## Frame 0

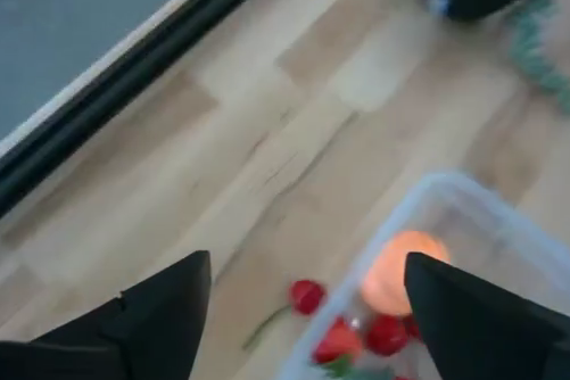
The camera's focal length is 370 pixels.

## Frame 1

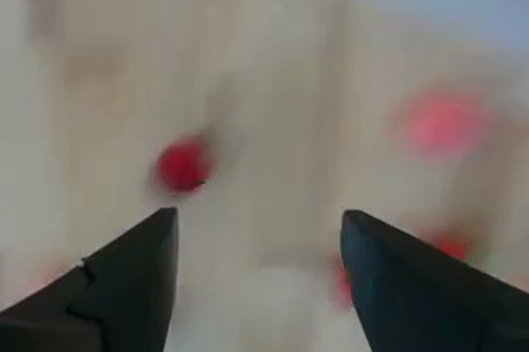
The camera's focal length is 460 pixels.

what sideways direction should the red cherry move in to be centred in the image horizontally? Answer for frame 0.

Left.

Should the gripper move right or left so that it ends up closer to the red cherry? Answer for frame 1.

Left.

